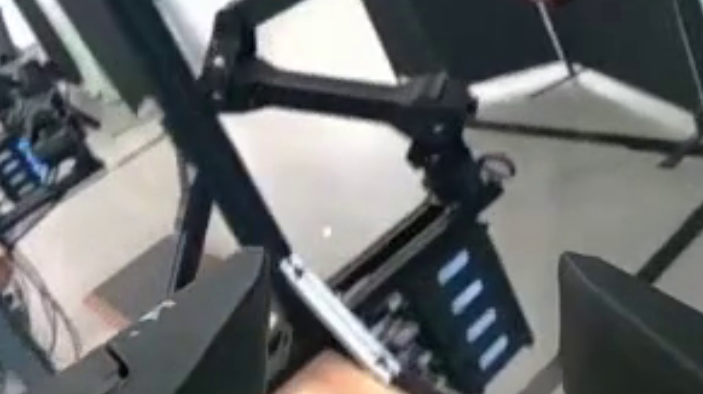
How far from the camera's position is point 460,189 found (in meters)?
0.91

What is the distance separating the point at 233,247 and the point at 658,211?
176.5 centimetres

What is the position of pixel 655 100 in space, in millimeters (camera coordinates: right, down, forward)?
(1059, -338, 2695)

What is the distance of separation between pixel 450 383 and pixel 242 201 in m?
0.35

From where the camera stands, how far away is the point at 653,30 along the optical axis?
2439 mm

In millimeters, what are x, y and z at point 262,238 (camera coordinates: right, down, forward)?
(-87, 39, 768)

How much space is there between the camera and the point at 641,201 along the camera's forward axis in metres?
2.32

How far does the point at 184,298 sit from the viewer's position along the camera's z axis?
88 mm

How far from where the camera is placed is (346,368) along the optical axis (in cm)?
78.9

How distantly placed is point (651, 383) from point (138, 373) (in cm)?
5.0

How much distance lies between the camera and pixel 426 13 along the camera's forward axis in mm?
3507

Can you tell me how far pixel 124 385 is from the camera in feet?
0.22

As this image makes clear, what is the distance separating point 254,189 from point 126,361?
0.69 metres

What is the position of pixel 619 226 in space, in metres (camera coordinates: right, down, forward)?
(0.776, 0.081, 2.264)

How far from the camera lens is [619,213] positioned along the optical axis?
2.31 m

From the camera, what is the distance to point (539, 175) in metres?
2.70

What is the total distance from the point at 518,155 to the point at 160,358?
9.501 ft

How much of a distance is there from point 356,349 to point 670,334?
2.302 ft
